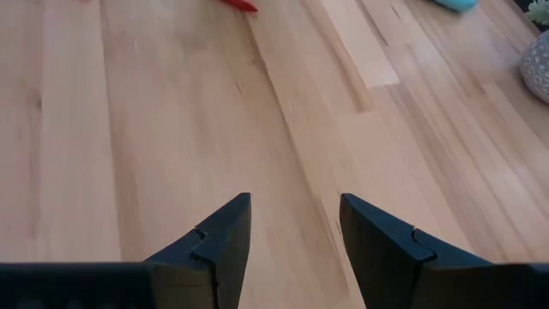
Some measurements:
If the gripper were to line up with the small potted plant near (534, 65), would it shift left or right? right
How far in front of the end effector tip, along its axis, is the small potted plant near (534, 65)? 212 mm
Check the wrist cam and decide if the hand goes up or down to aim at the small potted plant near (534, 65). up
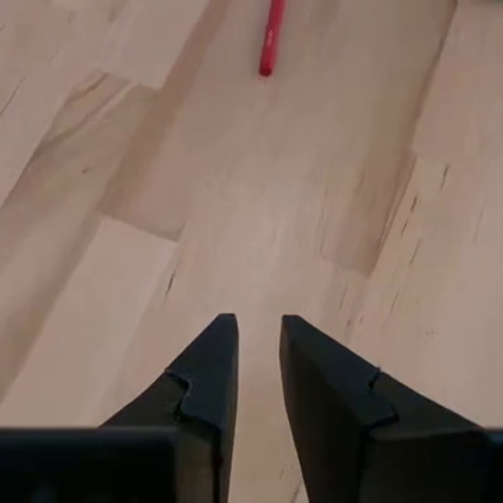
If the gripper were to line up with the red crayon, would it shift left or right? right
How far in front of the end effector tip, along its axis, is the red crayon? 194 mm
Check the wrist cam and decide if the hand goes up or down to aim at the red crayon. up
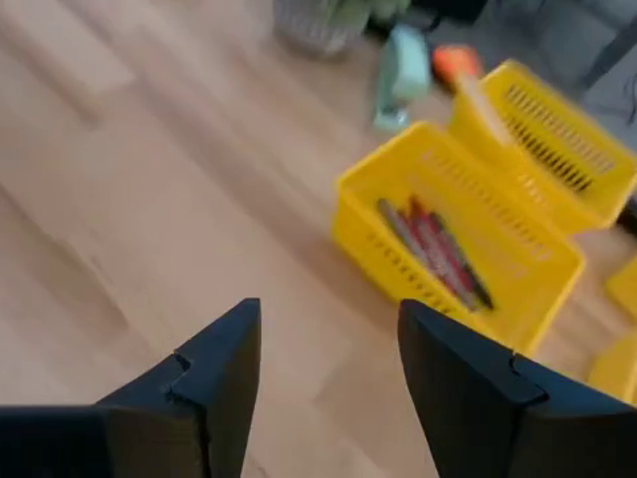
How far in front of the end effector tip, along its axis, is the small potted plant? 333 mm
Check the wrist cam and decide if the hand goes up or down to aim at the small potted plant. up
